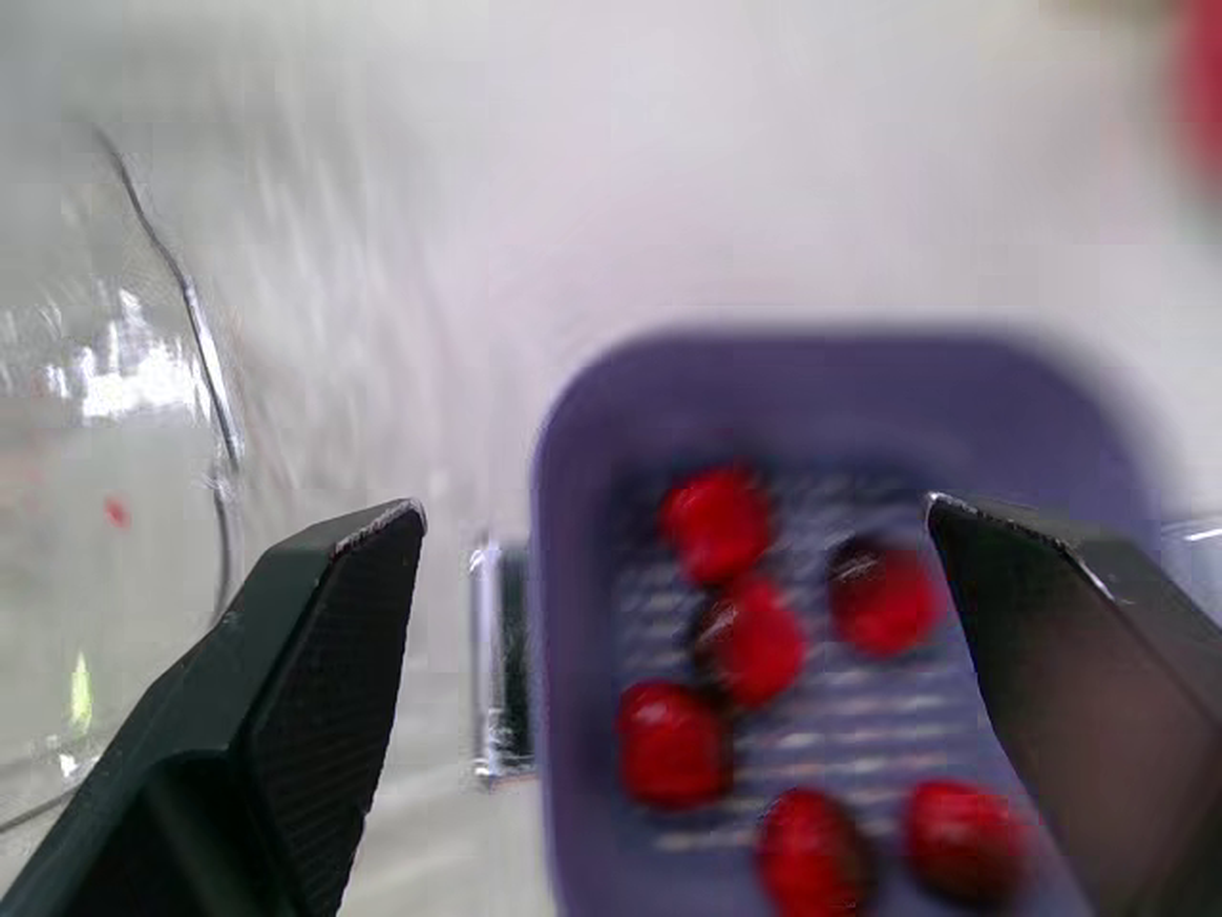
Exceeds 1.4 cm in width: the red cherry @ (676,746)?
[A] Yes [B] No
A

